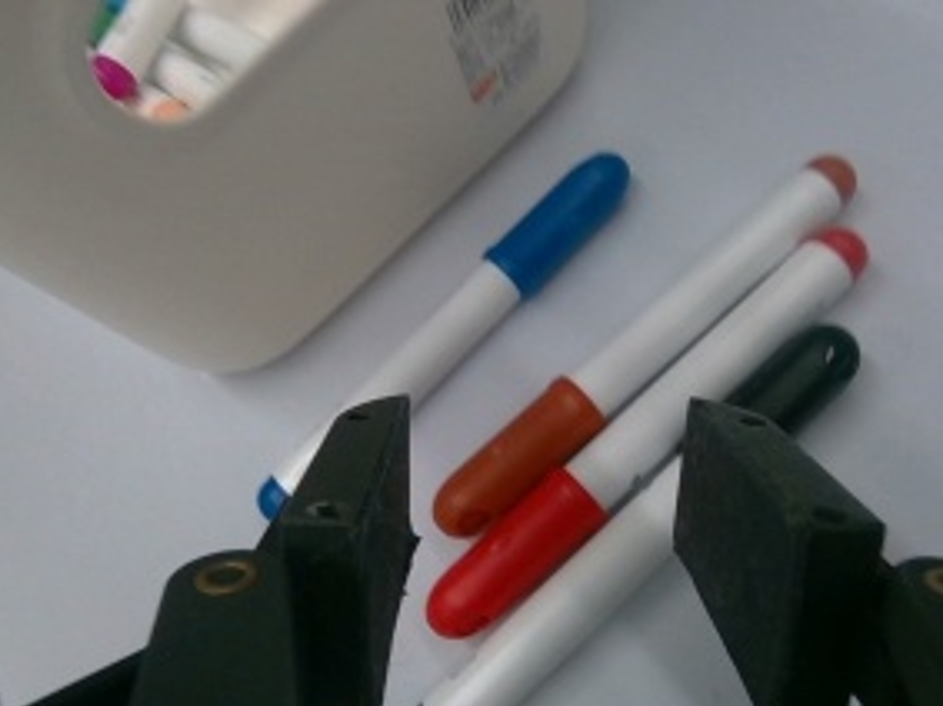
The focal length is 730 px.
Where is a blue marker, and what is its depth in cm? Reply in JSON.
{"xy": [578, 208], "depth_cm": 19.7}
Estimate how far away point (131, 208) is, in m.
0.14
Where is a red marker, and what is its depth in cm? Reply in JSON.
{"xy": [561, 511], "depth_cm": 16.7}
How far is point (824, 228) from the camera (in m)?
0.18
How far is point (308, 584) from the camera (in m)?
0.07
